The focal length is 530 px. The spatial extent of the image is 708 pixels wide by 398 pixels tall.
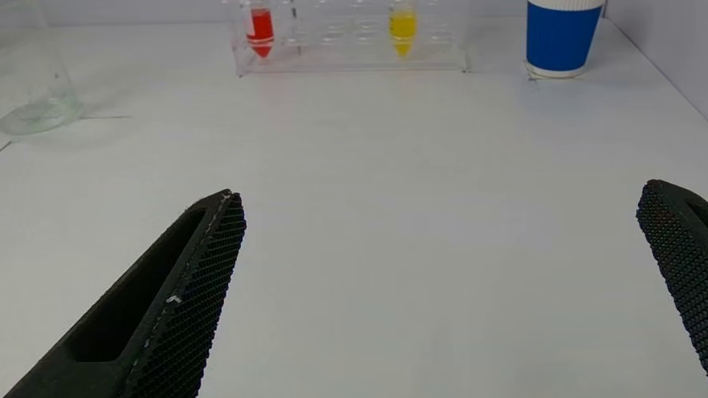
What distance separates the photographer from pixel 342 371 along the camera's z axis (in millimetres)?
242

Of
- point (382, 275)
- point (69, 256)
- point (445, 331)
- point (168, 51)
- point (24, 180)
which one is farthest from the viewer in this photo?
point (168, 51)

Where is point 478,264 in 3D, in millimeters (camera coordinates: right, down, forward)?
(72, 38, 296)

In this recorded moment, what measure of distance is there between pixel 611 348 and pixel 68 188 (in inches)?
14.53

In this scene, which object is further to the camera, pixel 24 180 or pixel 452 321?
pixel 24 180

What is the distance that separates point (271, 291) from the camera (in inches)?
11.43

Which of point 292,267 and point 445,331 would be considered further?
point 292,267

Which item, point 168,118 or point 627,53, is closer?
point 168,118

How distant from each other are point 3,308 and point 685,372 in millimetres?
348

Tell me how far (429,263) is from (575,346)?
9.2 cm

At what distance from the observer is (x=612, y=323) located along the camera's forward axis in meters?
0.251

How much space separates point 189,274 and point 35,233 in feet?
1.006

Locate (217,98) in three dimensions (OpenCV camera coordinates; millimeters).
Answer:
(-127, -94, 511)

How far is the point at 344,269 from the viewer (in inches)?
11.83

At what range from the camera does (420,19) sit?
549 mm

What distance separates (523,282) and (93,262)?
0.250 meters

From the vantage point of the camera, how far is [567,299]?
0.877ft

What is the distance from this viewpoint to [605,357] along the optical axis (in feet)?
0.772

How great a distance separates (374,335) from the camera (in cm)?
25.9

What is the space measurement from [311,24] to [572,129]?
33.7cm

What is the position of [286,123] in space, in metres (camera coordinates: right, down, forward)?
(-0.056, -0.064, 0.457)

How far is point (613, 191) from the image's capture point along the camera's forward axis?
1.133ft

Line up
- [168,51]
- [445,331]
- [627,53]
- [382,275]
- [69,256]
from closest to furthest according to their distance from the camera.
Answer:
[445,331]
[382,275]
[69,256]
[627,53]
[168,51]
